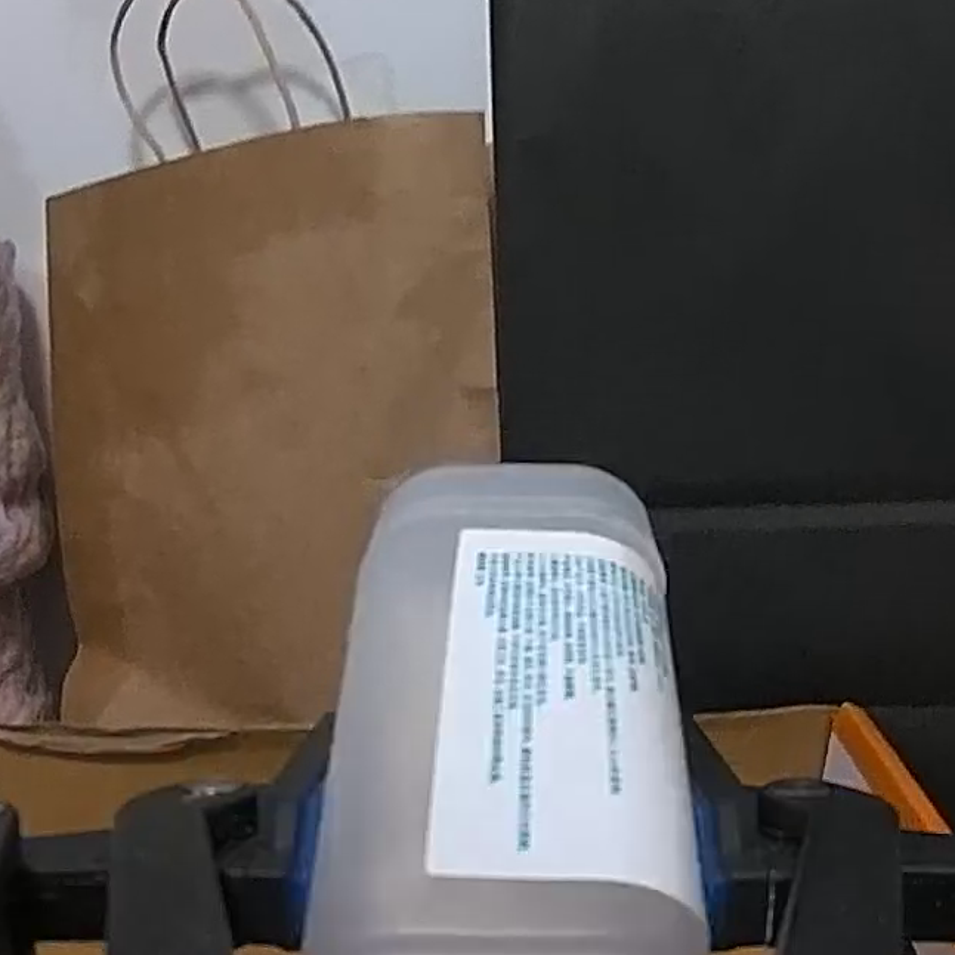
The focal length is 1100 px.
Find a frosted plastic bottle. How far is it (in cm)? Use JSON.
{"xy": [507, 875], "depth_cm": 8.7}
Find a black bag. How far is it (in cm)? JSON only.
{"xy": [893, 222], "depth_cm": 30.8}
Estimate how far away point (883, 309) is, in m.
0.31
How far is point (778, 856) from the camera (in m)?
0.10
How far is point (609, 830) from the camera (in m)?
0.09
